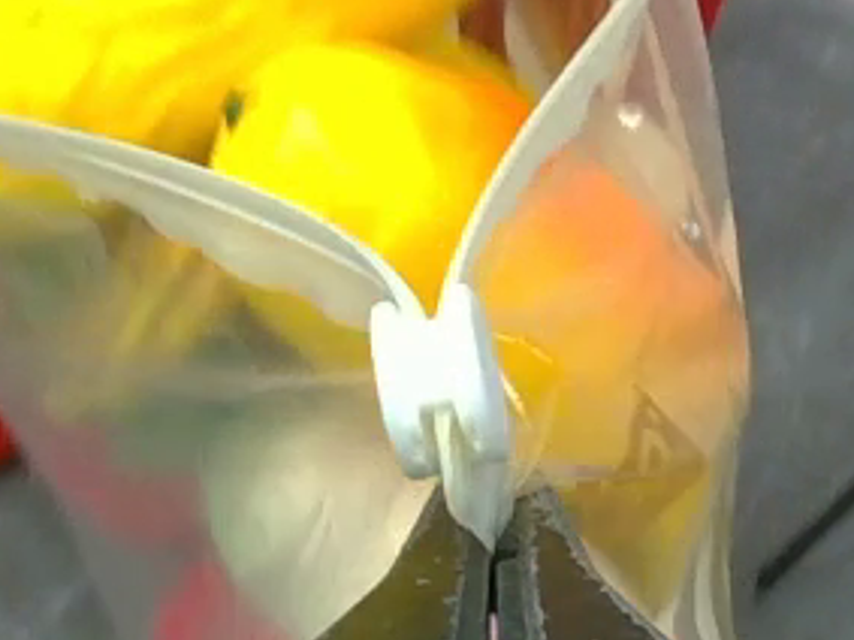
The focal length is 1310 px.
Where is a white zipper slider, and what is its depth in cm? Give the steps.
Position in the image: (445, 390)
Endpoints: (387, 435), (509, 401)
Size in pixels = √((509 − 387)² + (435 − 401)²) = 127 px
Real size ≈ 1.1 cm
Depth = focal length × real size / size in pixels = 1310 × 1.1 / 127 = 11.3 cm
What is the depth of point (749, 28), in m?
0.680
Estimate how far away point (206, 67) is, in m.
0.210
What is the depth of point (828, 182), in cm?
57.4
